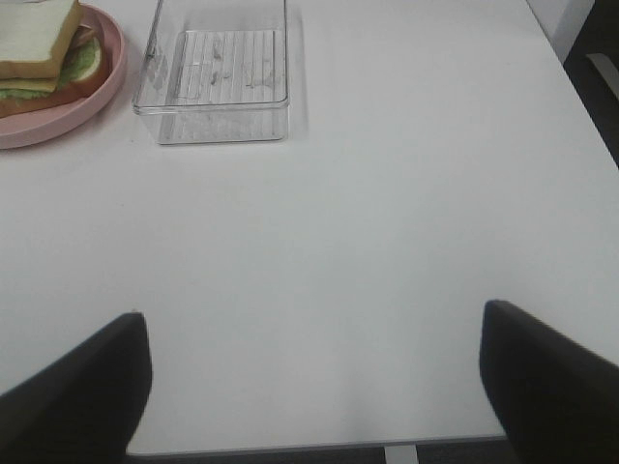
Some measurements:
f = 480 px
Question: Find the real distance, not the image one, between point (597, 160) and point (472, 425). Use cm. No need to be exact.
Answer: 26 cm

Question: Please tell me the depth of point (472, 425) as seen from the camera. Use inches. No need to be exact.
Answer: 12 in

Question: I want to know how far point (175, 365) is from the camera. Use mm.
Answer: 329 mm

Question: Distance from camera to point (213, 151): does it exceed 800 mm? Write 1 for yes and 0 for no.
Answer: 0

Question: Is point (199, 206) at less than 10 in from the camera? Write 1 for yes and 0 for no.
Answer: 0

